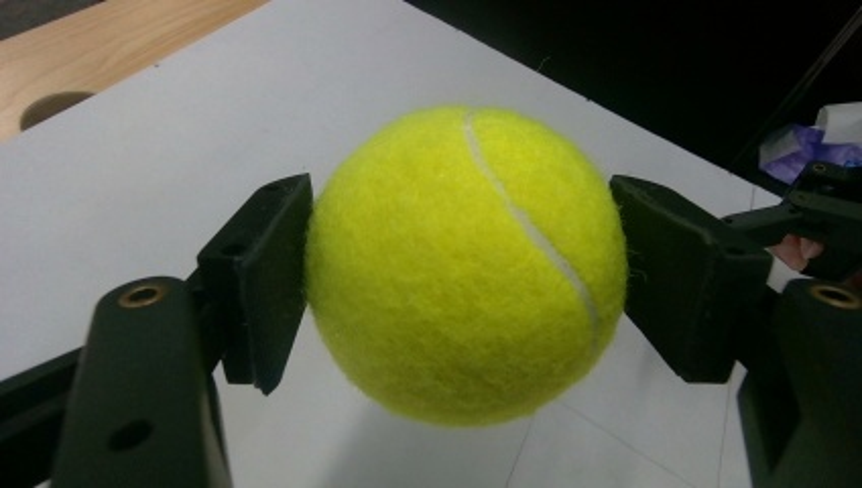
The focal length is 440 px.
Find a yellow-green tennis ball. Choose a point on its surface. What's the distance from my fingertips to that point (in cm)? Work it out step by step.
Where the fingertips would meet: at (449, 224), depth ≈ 10.8 cm
Yellow-green tennis ball: at (464, 259), depth ≈ 7.7 cm
Forward = object depth - fingertip depth = 7.7 - 10.8 = -3.1 cm
Right of the fingertips ≈ 0.1 cm
Down from the fingertips ≈ 0.7 cm
Total distance = √(forward² + right² + down²) = √((-3.1)² + 0.1² + 0.7²) = 3.2 cm
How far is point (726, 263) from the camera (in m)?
0.075
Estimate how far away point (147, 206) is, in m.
0.226
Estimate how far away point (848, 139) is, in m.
0.682
